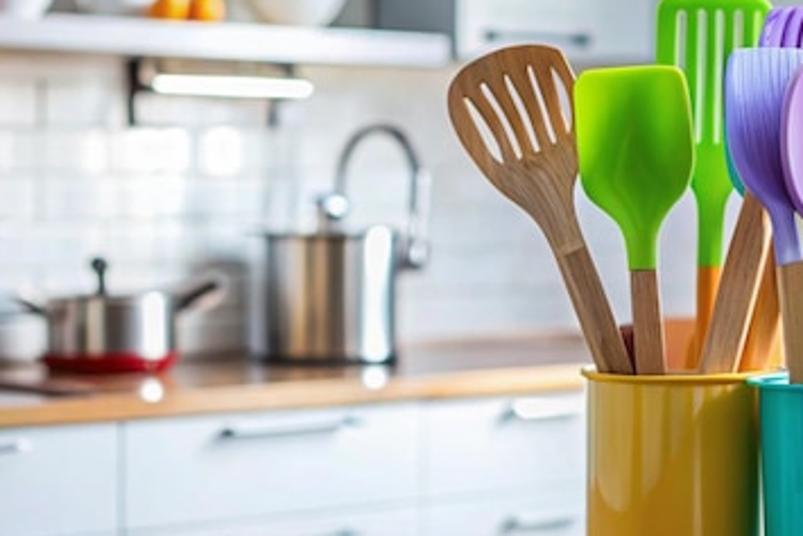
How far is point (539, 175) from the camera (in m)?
1.604
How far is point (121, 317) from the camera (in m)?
3.910
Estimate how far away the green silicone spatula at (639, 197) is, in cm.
155.4
